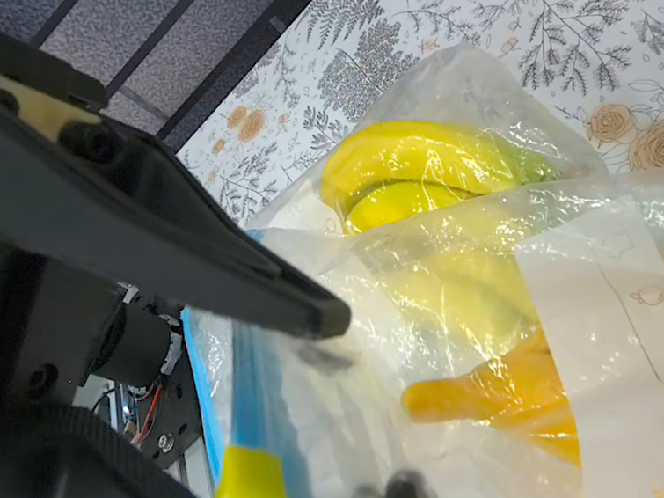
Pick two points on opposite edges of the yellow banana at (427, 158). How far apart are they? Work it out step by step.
Real size ≈ 12.7 cm
Edge pixels: (321, 174), (516, 146)
Apparent size = sqrt((516 - 321)^2 + (174 - 146)^2) = 197 px
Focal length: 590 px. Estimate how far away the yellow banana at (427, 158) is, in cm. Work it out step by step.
Distance = focal length * real size / apparent size = 590 * 12.7 / 197 = 38.0 cm
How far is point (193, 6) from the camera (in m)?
0.724
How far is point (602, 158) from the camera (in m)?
0.375
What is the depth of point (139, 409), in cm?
53.5
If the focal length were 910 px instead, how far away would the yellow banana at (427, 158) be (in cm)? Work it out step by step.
Distance = focal length * real size / apparent size = 910 * 12.7 / 197 = 58.7 cm
